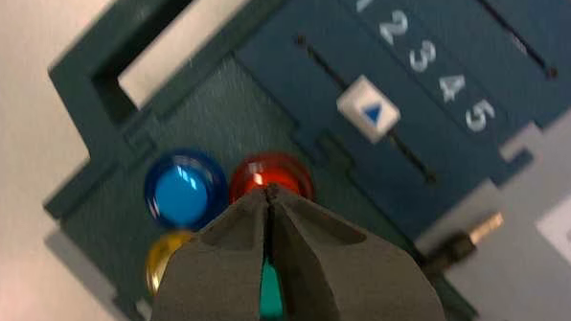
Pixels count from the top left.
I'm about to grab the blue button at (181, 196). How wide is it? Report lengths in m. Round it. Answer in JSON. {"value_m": 0.02}
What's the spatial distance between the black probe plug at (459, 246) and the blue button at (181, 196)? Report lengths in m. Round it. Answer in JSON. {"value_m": 0.10}
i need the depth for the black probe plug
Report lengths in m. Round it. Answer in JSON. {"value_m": 0.14}
